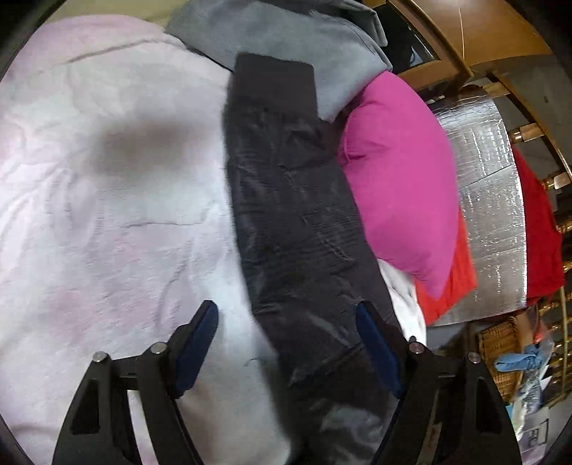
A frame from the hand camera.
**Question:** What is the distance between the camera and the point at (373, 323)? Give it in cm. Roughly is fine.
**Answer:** approximately 9 cm

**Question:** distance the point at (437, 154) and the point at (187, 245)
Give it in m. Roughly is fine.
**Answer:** approximately 0.40 m

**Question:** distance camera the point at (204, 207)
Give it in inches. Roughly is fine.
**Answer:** approximately 6 in

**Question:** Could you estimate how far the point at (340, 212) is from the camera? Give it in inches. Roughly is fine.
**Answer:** approximately 9 in

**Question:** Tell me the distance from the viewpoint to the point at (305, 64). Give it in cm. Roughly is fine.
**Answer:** approximately 23 cm

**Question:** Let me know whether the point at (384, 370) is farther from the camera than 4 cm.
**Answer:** yes

